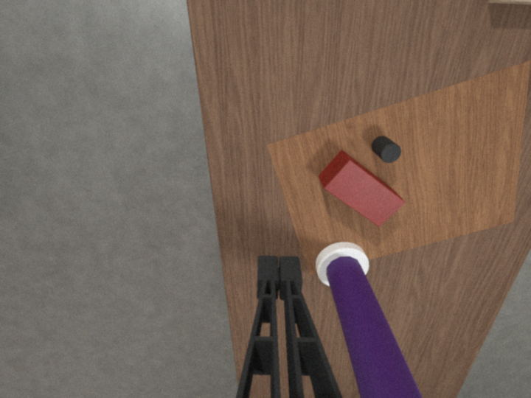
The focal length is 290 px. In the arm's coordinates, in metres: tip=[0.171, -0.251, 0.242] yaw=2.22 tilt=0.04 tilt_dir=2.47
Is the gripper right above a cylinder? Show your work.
Cylinder: pixel (386, 149)
Spot straight below the gripper: (262, 122)
Error right in the image ≈ 0.163 m
Error up in the image ≈ -0.022 m
Image right, in the arm's axes = (cos(yaw), sin(yaw)) = (cos(2.22), sin(2.22)) = (-0.605, 0.797)
Image up, in the arm's axes = (-sin(yaw), cos(yaw)) = (-0.797, -0.605)
Move = error right * image right + error up * image up = 0.163 * (-0.605, 0.797) + (-0.022) * (-0.797, -0.605) = (-0.081, 0.143) m
New position = tip + move = (0.171, -0.251) + (-0.081, 0.143) = (0.090, -0.108) m
Distance to move = sqrt((-0.081)^2 + 0.143^2) = 0.164 m
Lined up (within 0.02 m)? 0.164 >= 0.02, so no
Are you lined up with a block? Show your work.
Block: pixel (360, 189)
Spot straight below the gripper: (262, 122)
Error right in the image ≈ 0.137 m
Error up in the image ≈ -0.079 m
Image right, in the arm's axes = (cos(yaw), sin(yaw)) = (cos(2.22), sin(2.22)) = (-0.605, 0.797)
Image up, in the arm's axes = (-sin(yaw), cos(yaw)) = (-0.797, -0.605)
Move = error right * image right + error up * image up = 0.137 * (-0.605, 0.797) + (-0.079) * (-0.797, -0.605) = (-0.020, 0.157) m
New position = tip + move = (0.171, -0.251) + (-0.020, 0.157) = (0.151, -0.094) m
Distance to move = sqrt((-0.020)^2 + 0.157^2) = 0.158 m
Lined up (within 0.02 m)? 0.158 >= 0.02, so no
